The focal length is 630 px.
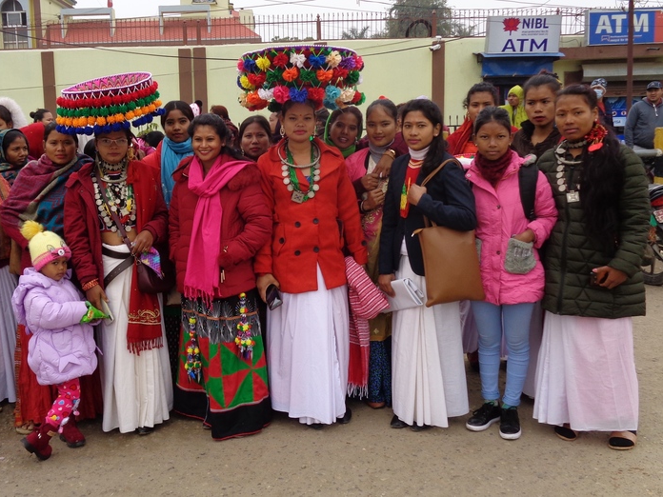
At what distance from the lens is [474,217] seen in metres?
3.55

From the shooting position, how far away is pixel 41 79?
18940mm

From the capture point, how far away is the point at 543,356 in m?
3.70

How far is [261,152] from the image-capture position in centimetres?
467

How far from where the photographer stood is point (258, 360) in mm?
3853

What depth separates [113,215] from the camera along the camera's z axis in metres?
3.78

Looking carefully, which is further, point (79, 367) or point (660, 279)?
point (660, 279)

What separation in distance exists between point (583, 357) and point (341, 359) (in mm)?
1418

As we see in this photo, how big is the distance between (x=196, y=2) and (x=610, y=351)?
2544 centimetres

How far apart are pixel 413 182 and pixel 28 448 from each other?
2.64 m

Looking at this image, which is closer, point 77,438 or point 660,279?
point 77,438

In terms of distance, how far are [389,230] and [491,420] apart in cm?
131

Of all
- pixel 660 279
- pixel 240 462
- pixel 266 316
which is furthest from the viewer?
pixel 660 279

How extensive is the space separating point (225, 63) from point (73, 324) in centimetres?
1619

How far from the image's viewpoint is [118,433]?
387 cm

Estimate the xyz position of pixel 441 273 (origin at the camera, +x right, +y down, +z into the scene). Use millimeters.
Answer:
(617, 141, 3513)

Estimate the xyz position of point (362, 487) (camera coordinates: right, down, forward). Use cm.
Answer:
(16, 121, 315)

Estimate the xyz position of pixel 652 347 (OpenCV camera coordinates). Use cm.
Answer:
(261, 81, 511)

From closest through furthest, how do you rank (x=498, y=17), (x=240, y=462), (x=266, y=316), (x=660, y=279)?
(x=240, y=462), (x=266, y=316), (x=660, y=279), (x=498, y=17)

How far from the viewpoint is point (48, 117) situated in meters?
6.94

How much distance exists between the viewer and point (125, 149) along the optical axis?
3803 millimetres

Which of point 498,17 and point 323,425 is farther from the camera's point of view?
point 498,17

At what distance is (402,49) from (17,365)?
53.2ft
